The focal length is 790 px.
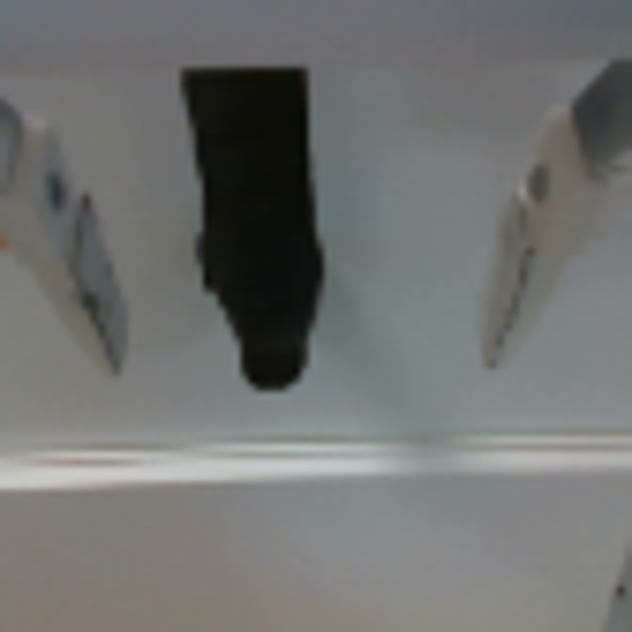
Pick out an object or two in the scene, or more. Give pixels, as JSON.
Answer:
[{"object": "dark handle", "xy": [259, 206]}]

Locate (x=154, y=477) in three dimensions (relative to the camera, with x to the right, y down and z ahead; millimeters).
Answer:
(-76, 72, 355)

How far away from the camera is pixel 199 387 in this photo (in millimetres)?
341

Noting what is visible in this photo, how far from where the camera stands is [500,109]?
260 millimetres

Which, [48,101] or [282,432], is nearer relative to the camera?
[48,101]

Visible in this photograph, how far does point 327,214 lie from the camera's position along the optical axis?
11.25 inches

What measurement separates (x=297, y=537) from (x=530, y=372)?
0.133 meters

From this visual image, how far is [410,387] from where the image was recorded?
1.118 ft

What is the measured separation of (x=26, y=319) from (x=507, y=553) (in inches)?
9.55

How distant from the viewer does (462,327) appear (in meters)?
0.320

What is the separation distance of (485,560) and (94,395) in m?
0.200

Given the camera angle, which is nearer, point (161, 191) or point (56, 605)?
point (161, 191)

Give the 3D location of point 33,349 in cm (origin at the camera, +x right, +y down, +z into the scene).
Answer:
(-11.9, 1.4, 32.8)

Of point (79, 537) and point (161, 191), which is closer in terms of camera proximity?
point (161, 191)

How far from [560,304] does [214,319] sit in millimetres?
137

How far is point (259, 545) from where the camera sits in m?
0.374

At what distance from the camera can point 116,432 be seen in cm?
35.5

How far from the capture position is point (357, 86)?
0.255 m
